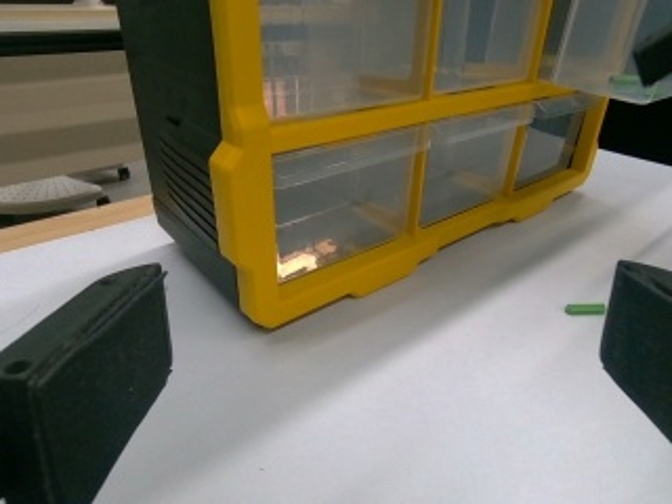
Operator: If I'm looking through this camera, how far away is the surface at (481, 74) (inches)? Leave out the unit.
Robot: 12
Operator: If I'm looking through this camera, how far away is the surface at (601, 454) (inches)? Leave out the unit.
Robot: 8
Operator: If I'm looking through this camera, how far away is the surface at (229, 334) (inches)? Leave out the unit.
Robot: 11
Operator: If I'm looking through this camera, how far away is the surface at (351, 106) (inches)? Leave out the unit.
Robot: 10
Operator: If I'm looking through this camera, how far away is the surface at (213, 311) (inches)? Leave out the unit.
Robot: 11
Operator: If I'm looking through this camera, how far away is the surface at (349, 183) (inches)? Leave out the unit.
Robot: 11
